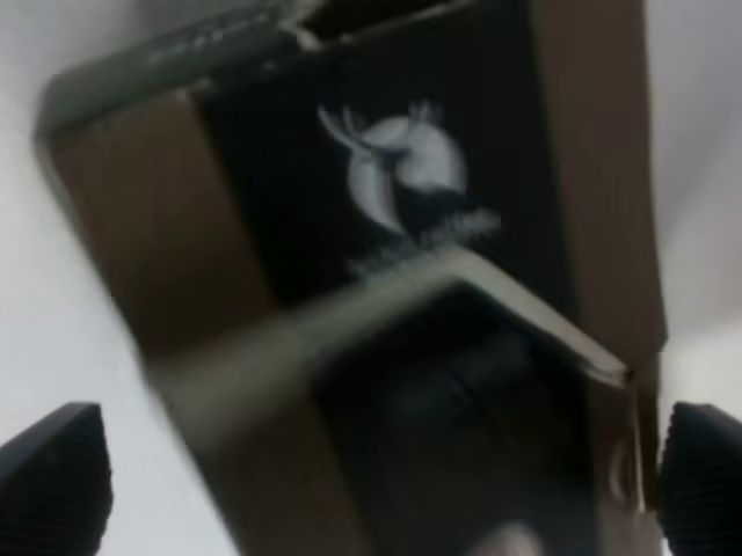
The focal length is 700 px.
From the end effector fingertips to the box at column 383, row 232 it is 0.042 meters.
